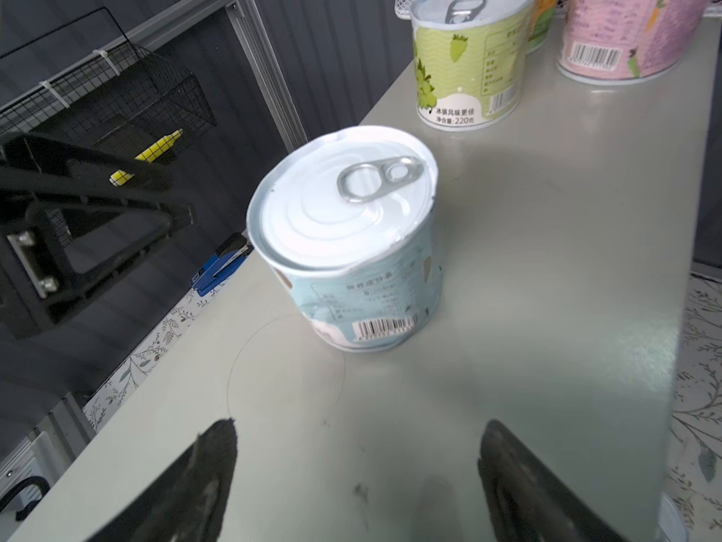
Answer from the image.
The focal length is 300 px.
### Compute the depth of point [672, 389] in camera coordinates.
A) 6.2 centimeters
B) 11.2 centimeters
B

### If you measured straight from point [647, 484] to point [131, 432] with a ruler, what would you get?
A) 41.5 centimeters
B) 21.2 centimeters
B

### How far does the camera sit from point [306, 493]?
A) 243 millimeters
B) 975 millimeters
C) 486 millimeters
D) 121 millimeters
D

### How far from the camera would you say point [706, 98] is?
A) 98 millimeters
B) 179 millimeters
B

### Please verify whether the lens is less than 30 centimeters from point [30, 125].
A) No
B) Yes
A

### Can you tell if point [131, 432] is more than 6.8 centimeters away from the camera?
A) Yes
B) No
A

